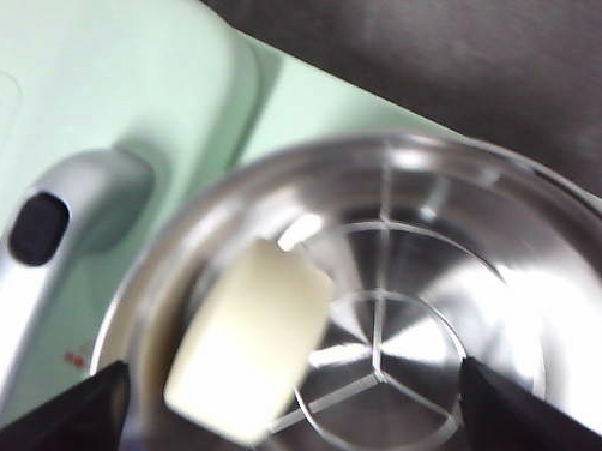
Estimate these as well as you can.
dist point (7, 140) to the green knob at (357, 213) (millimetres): Can't see any green knob
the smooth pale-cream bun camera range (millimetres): 150
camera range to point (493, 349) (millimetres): 170
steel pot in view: Yes
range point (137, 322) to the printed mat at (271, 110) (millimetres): Not in this picture
